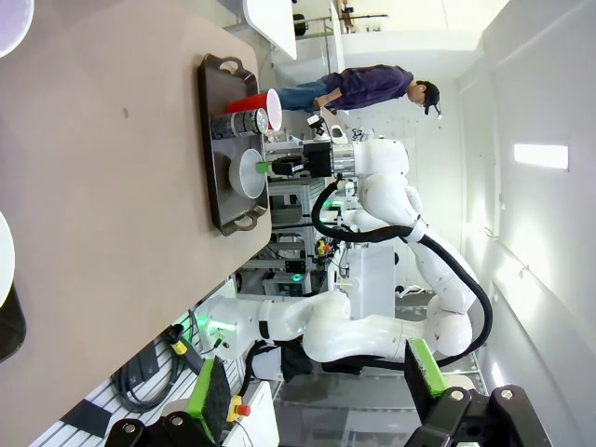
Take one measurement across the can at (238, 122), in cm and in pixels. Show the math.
Real size ≈ 4.9 cm
Edges: (237, 112), (241, 136)
Size in pixels = √((241 − 237)² + (136 − 112)²) = 24 px
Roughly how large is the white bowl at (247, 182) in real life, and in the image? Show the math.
Real size ≈ 10.9 cm
Edges: (242, 154), (252, 199)
Size in pixels = √((252 − 242)² + (199 − 154)²) = 46 px
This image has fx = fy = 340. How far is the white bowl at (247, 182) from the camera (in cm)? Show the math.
Distance from the camera = focal length × real size / size in pixels = 340 × 10.9 / 46 = 80.6 cm
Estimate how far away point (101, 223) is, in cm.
39.9
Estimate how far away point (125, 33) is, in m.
0.406
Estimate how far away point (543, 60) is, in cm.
205.9
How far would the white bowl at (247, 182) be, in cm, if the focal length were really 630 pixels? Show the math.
Distance from the camera = focal length × real size / size in pixels = 630 × 10.9 / 46 = 149.3 cm
